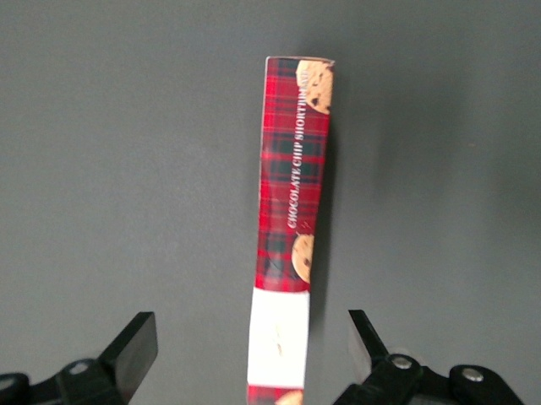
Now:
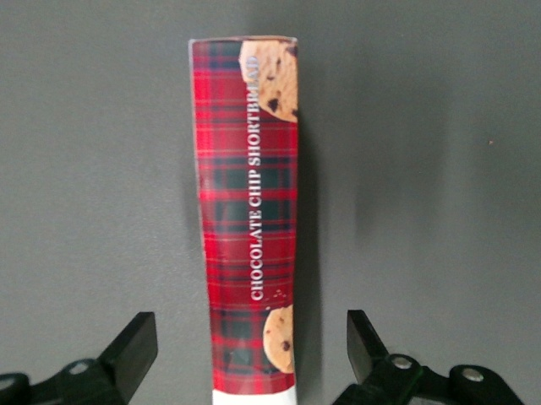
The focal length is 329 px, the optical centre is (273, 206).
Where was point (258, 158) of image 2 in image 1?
[301, 135]
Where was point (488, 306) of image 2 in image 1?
[460, 273]
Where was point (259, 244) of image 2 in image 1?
[297, 191]
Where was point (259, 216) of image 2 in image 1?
[299, 172]
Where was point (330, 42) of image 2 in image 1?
[356, 58]
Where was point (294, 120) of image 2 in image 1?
[327, 113]
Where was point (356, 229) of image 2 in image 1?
[362, 202]
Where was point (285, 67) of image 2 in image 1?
[325, 79]
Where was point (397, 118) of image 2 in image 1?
[402, 120]
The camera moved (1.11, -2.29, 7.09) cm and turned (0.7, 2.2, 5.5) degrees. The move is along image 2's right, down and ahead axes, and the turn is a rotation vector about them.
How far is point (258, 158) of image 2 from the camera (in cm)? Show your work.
Match in image 1: (301, 135)
Lens distortion: small
Without the rotation = (301, 135) rotated by (-0.7, -2.2, -5.5) degrees = (282, 138)
Shift in x = 282 - 258 = 24 px
Pixels from centre = 282 - 273 = 9 px
Depth = (focal length · move right - pixels from centre · move ahead) / shift = (329 · 1.11 - 9 · 7.09) / 24 = (365.19 - 63.81) / 24 = 301.38 / 24 = 12.6 cm
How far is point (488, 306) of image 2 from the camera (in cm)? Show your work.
Match in image 1: (460, 273)
Lens distortion: small
Without the rotation = (460, 273) rotated by (-0.7, -2.2, -5.5) degrees = (450, 258)
Shift in y = 258 - 306 = -48 px
Pixels from centre = 258 - 206 = 52 px
Depth = (focal length · move down - pixels from centre · move ahead) / shift = (329 · (-2.29) - 52 · 7.09) / (-48) = (-753.41 - 368.68) / (-48) = -1122.09 / (-48) = 23.4 cm
